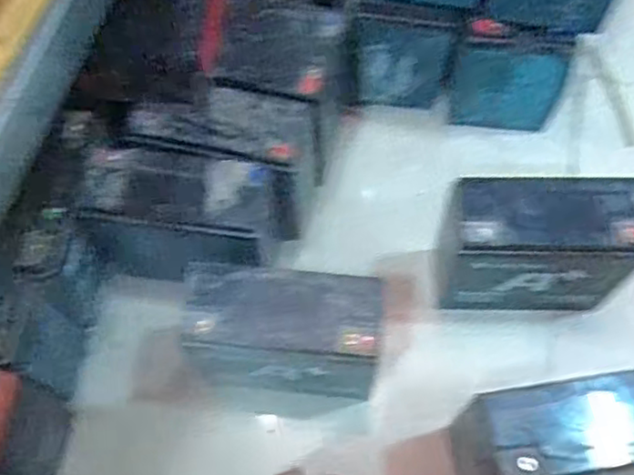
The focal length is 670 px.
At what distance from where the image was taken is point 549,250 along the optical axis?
0.613 m

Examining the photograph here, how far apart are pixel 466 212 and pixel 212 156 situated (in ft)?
0.815

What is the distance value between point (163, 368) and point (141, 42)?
0.347 meters

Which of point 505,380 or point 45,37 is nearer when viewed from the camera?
point 45,37

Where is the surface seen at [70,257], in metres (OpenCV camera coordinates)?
(-0.239, 0.019, 0.646)

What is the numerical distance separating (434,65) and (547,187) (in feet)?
0.777

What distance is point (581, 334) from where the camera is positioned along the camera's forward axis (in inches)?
29.10

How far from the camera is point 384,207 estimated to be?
84.6 cm

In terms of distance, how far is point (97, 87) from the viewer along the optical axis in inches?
25.10

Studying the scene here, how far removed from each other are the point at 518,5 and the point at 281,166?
28.9 centimetres

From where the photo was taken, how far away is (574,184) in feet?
2.039

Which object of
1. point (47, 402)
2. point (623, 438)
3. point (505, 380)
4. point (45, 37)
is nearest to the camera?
point (45, 37)

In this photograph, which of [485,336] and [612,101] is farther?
[612,101]

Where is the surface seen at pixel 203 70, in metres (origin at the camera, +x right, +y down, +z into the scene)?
(-0.107, -0.158, 0.630)

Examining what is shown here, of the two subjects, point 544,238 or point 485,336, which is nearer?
point 544,238

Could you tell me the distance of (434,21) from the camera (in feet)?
2.358

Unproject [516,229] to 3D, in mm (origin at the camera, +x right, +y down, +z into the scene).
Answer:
(179, -7, 598)

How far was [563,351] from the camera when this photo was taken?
73.3 cm

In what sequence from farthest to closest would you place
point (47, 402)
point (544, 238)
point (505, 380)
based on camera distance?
1. point (505, 380)
2. point (47, 402)
3. point (544, 238)

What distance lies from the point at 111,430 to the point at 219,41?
1.368ft

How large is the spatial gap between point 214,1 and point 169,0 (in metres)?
0.056

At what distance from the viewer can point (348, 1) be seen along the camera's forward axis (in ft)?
2.319

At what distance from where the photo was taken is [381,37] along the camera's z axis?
74.2 cm
